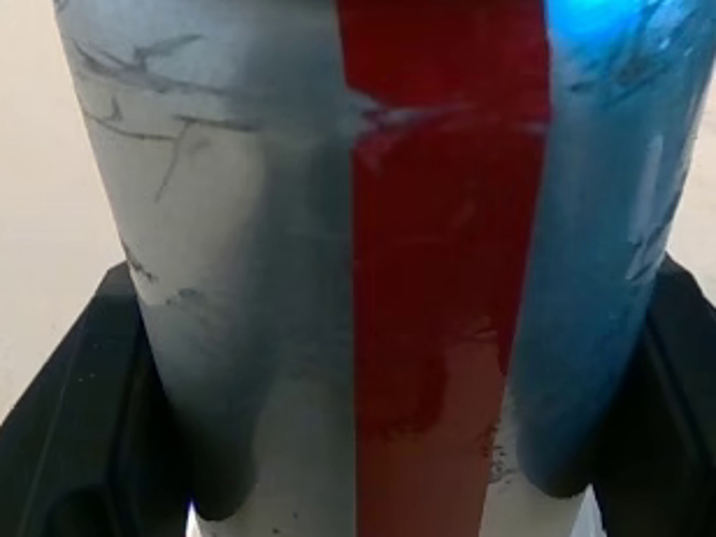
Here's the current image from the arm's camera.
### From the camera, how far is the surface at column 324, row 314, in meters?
0.079 meters

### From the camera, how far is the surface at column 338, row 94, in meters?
0.065 meters

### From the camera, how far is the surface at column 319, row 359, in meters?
0.084 meters

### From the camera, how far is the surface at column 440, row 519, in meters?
0.103 meters

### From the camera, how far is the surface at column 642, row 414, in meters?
0.102 meters

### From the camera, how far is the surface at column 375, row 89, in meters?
0.065 meters

